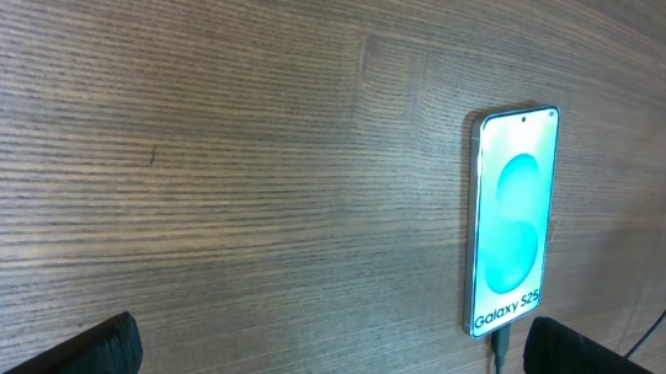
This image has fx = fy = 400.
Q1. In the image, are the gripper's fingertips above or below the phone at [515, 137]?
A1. below

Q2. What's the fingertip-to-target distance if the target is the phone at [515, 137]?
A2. approximately 7.2 inches

